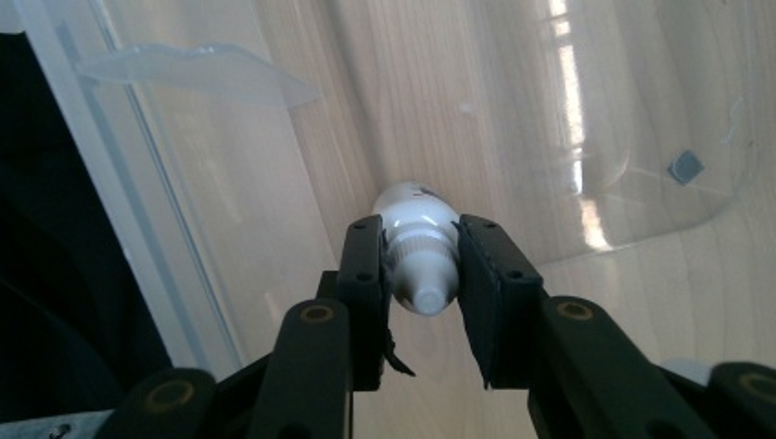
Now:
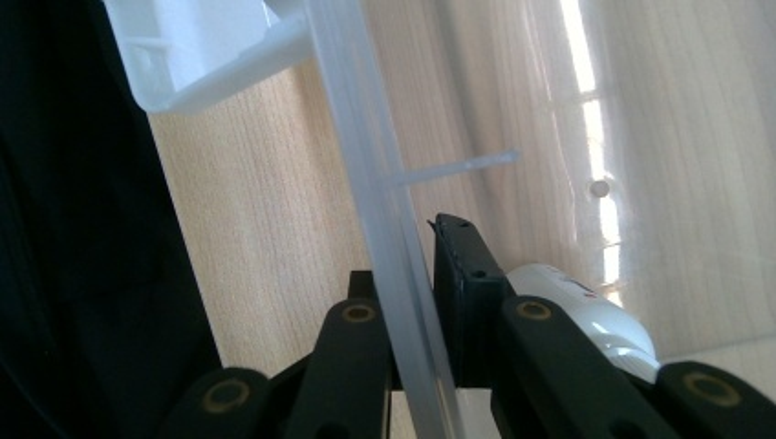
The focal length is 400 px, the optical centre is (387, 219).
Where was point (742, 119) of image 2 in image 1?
[599, 36]
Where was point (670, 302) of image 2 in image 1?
[538, 213]
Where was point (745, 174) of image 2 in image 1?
[604, 90]
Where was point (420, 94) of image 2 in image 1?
[294, 21]
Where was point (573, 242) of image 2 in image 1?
[447, 160]
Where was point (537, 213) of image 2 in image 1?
[412, 133]
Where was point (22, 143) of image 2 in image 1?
out of view
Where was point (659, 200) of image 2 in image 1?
[525, 117]
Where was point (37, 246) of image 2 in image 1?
out of view
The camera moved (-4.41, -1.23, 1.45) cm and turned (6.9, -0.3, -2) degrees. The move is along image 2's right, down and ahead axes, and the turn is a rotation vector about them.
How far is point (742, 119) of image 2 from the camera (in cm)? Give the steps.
In image 1: (599, 36)
Lens distortion: small
With the camera's turn undone = (599, 36) rotated by (-6.9, 0.3, 2) degrees = (597, 98)
Shift in x = 597 - 742 = -145 px
Pixels from centre = 597 - 387 = 210 px
Depth = (focal length * move right - pixels from centre * move ahead) / shift = (400 * (-4.41) - 210 * 1.45) / (-145) = (-1764 - 304.5) / (-145) = -2068.5 / (-145) = 14.3 cm
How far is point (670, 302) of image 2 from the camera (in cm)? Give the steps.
In image 1: (538, 213)
Lens distortion: small
With the camera's turn undone = (538, 213) rotated by (-6.9, 0.3, 2) degrees = (541, 267)
Shift in x = 541 - 670 = -129 px
Pixels from centre = 541 - 387 = 154 px
Depth = (focal length * move right - pixels from centre * move ahead) / shift = (400 * (-4.41) - 154 * 1.45) / (-129) = (-1764 - 223.3) / (-129) = -1987.3 / (-129) = 15.4 cm
